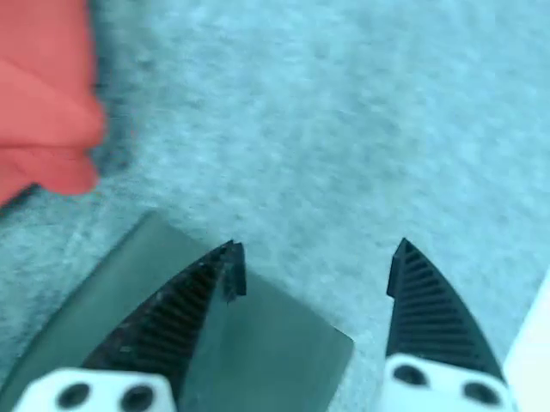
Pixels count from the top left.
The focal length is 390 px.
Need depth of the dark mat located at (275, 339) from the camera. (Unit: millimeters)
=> approximately 231 mm
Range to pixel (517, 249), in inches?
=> approximately 13.7 in
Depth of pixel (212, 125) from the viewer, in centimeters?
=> approximately 20.2 cm
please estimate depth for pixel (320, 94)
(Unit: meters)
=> approximately 0.224 m
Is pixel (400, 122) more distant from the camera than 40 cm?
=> no
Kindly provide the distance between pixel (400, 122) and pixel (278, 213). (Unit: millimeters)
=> approximately 101 mm
